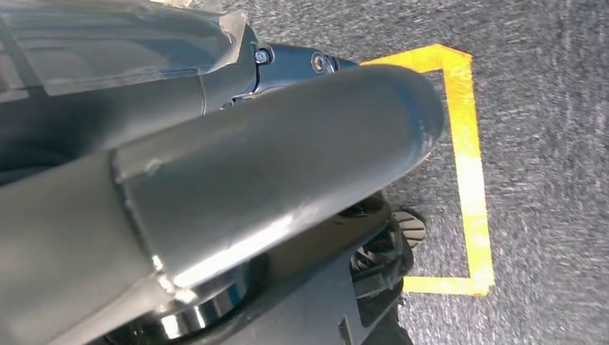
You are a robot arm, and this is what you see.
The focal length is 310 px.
distance the surface at column 484, row 118 and the surface at column 456, row 269
Answer in centimetres.

around 8.5 cm

Can you measure the surface at column 485, row 254 to the surface at column 423, row 249 in centimetres?

around 3.1 cm

What's the camera-distance offset of the surface at column 485, row 254 beyond the surface at column 484, row 118 in centimetres?

around 2.3 cm

What's the camera's distance to the surface at column 498, row 260 in centimetres?

around 16.5 cm

